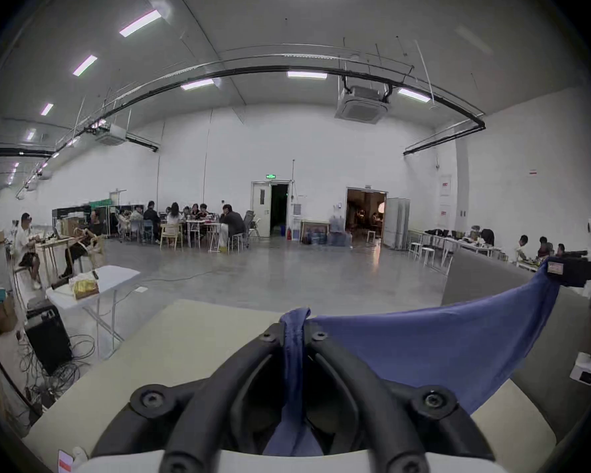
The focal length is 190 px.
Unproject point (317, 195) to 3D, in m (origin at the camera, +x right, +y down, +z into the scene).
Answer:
(0.739, -1.397, 6.347)

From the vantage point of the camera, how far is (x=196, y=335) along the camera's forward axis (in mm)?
850

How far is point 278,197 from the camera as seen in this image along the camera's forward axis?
6.821 meters

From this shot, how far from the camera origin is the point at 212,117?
18.312 feet

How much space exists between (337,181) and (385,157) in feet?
6.546

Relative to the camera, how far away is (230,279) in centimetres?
318.7

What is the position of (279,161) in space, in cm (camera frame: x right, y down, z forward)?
(-54.5, -255.7, 614.1)

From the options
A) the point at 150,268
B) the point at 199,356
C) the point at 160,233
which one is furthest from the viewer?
the point at 160,233

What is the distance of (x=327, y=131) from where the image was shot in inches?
231.91

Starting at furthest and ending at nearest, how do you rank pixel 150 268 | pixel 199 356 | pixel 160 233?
pixel 160 233
pixel 150 268
pixel 199 356

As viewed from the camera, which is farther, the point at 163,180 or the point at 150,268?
the point at 163,180

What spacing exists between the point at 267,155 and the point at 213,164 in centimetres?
194.4

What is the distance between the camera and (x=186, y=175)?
557.0cm

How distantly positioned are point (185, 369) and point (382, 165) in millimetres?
7086

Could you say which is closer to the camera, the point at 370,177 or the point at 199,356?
the point at 199,356

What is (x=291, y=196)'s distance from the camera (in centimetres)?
634.7

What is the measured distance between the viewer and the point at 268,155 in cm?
608.5

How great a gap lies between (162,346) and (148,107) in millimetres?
7276

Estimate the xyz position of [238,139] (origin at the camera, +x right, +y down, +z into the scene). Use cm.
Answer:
(-199.6, -343.7, 591.2)

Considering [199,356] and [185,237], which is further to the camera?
[185,237]

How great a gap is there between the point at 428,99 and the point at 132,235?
9843mm

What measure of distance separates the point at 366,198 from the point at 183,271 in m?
6.246

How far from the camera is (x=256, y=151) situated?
19.803ft
